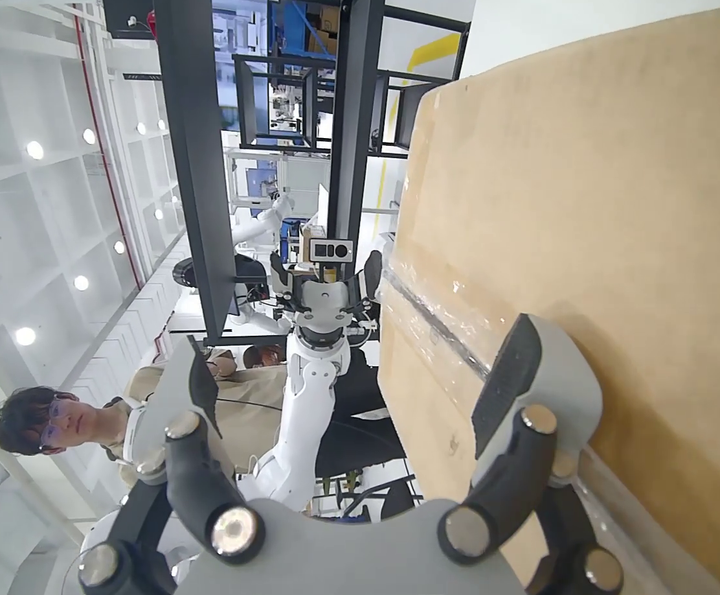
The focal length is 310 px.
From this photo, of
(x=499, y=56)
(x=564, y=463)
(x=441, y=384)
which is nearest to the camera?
(x=564, y=463)

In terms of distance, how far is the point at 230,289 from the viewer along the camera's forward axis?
88.5cm

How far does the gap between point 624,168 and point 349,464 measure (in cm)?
87.6

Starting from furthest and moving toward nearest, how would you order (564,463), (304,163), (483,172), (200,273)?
(304,163) > (200,273) > (483,172) > (564,463)

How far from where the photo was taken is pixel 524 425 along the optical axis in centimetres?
6.8

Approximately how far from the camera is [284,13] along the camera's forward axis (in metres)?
2.77

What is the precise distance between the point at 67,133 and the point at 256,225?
4.41 meters

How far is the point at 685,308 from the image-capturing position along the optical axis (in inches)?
2.73

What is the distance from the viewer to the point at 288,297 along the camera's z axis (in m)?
0.34

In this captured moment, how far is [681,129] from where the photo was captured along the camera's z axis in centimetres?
6.7

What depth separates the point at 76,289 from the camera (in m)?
4.13

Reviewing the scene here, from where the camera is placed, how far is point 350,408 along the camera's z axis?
33.39 inches

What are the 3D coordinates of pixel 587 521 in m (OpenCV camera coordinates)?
(0.052, 0.051, 0.066)

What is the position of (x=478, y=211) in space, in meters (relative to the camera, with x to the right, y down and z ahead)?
(0.055, -0.039, 0.145)

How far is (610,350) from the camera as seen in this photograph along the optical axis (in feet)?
0.29

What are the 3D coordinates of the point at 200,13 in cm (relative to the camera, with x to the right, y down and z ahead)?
(-32.2, -56.9, 60.1)

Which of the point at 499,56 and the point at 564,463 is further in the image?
the point at 499,56

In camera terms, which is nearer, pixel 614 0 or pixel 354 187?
pixel 614 0

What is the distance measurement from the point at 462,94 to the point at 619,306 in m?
0.13

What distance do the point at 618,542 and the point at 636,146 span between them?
110 mm

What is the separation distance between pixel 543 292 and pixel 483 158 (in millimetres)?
69

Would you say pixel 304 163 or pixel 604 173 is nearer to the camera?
pixel 604 173

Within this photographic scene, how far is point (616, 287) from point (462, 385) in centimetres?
8.8
